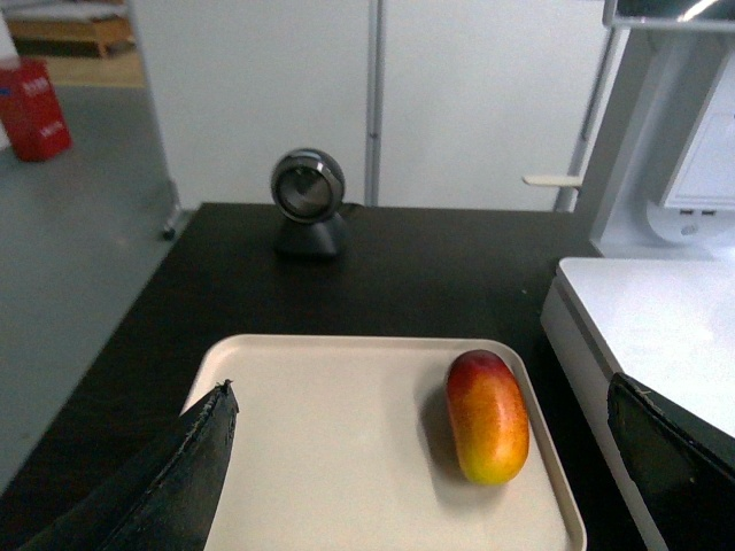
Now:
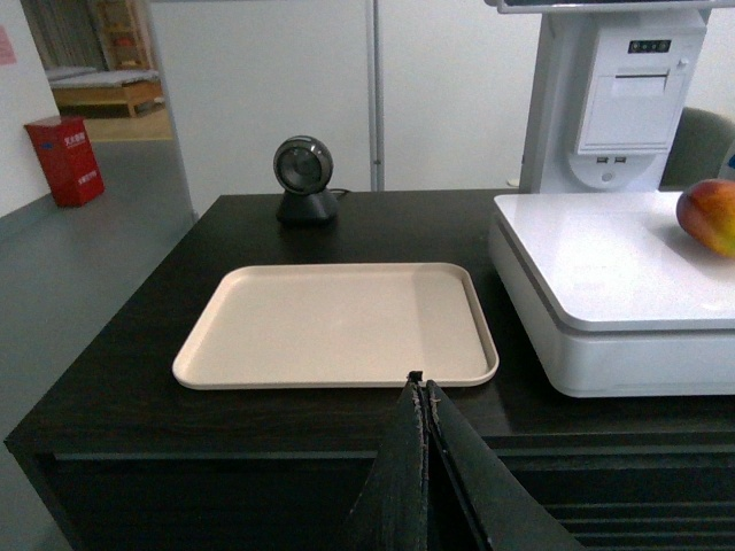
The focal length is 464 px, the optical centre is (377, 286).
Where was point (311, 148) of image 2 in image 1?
[319, 167]
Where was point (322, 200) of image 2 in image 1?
[330, 229]
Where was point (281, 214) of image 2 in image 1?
[279, 244]
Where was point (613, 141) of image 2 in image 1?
[710, 194]
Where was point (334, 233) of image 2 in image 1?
[344, 272]
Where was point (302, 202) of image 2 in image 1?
[306, 232]
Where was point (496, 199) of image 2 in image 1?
[562, 261]
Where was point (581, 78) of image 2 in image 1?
[686, 113]
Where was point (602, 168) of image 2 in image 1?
[685, 220]
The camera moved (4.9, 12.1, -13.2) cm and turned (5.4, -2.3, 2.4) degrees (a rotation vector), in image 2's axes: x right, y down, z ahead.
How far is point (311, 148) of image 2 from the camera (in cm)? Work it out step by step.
Same point in image 1: (319, 167)
Lens distortion: small
With the camera's turn undone = (319, 167) rotated by (-5.4, 2.3, -2.4) degrees = (335, 215)
Shift in y = 215 - 148 = 67 px
Pixels from centre = 215 - 286 = -71 px
Depth = (focal length * move down - pixels from centre * move ahead) / shift = (464 * 12.1 - (-71) * (-13.2)) / 67 = (5614.4 - 937.2) / 67 = 4677.2 / 67 = 69.8 cm
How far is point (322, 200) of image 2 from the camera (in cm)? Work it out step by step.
Same point in image 1: (330, 229)
Lens distortion: small
With the camera's turn undone = (330, 229) rotated by (-5.4, 2.3, -2.4) degrees = (348, 275)
Shift in y = 275 - 200 = 75 px
Pixels from centre = 275 - 286 = -11 px
Depth = (focal length * move down - pixels from centre * move ahead) / shift = (464 * 12.1 - (-11) * (-13.2)) / 75 = (5614.4 - 145.2) / 75 = 5469.2 / 75 = 72.9 cm
